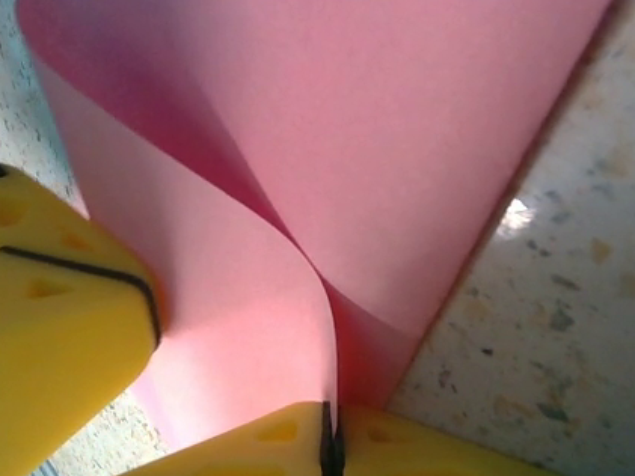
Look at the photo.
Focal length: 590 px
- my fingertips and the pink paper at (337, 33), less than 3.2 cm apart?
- No
